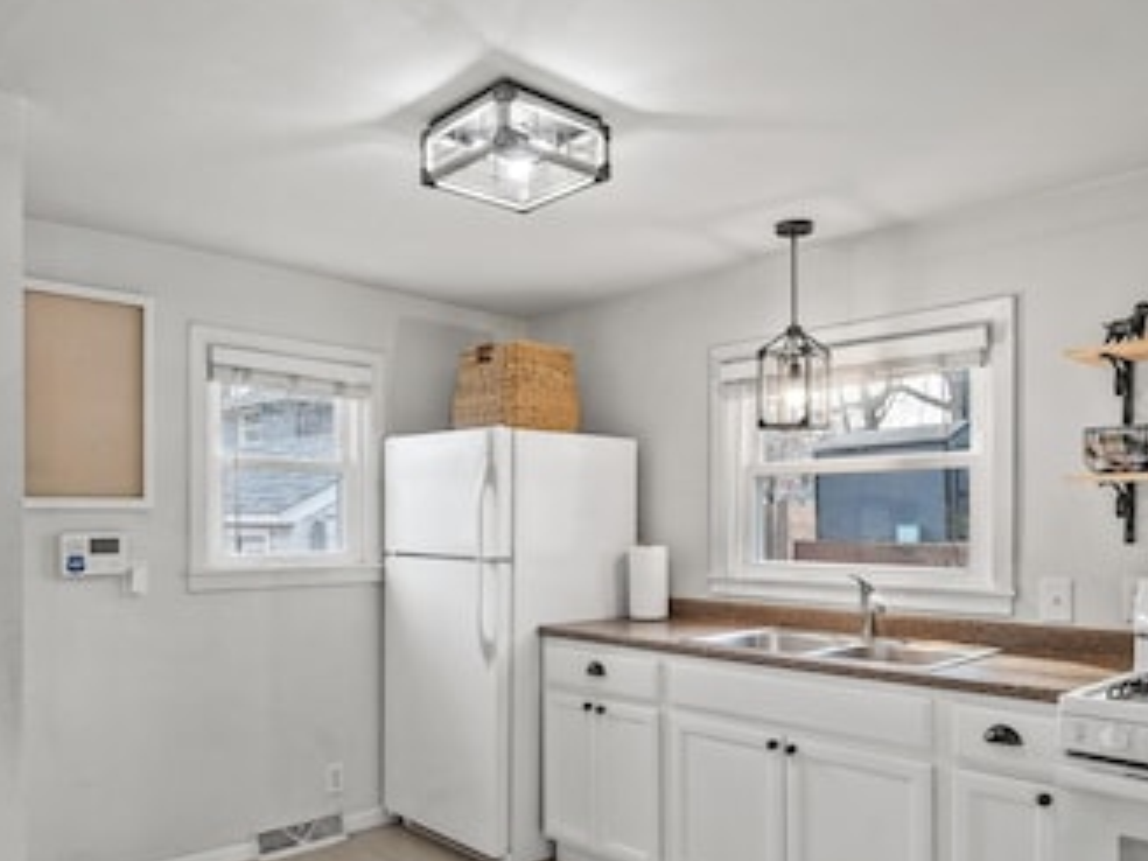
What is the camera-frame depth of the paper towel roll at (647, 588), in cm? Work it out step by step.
Opposite edges: (647, 544), (648, 622)
True size across the view ≈ 31.6 cm
Apparent size = √((648 − 647)² + (622 − 544)²) = 78 px
Focal length ≈ 1000 px
Depth = focal length × true size / apparent size = 1000 × 31.6 / 78 = 405.1 cm
